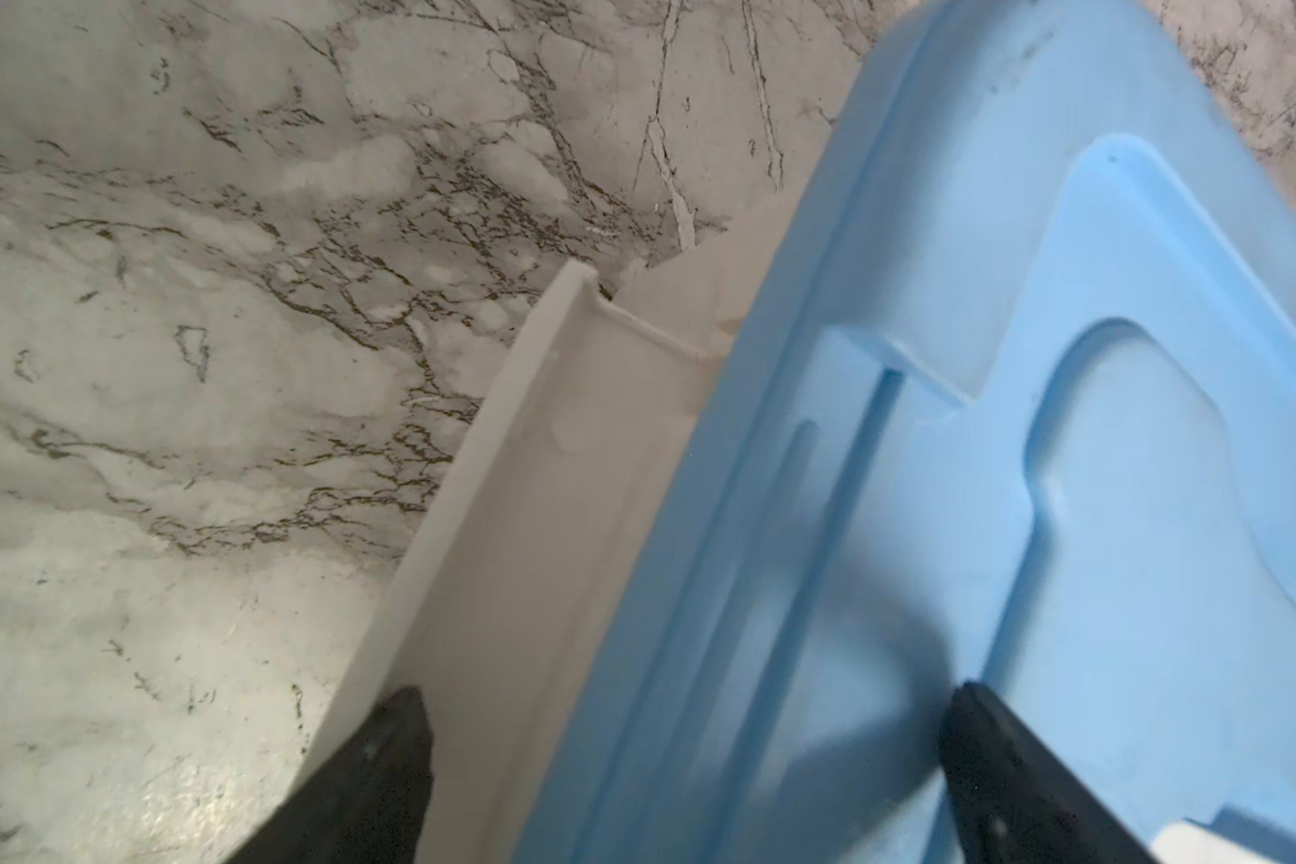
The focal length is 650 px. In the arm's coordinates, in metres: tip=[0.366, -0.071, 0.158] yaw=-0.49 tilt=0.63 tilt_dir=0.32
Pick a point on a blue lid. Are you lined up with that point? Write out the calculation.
Blue lid: pixel (1074, 462)
Where the gripper would land, going straight down: (674, 729)
Offset right in the picture ≈ 0.060 m
Offset up in the picture ≈ 0.034 m
Picture right, in the arm's axes = (cos(yaw), sin(yaw)) = (cos(-0.49), sin(-0.49)) = (0.882, -0.471)
Picture up, in the arm's axes = (-sin(yaw), cos(yaw)) = (0.471, 0.882)
Move = offset right × picture right + offset up × picture up = 0.060 × (0.882, -0.471) + 0.034 × (0.471, 0.882) = (0.069, 0.002) m
Goal = tip + move = (0.366, -0.071) + (0.069, 0.002) = (0.435, -0.069) m
Length of the move = √(0.069² + 0.002²) = 0.069 m
Lined up (within 0.02 m)? 0.069 ≥ 0.02, so no
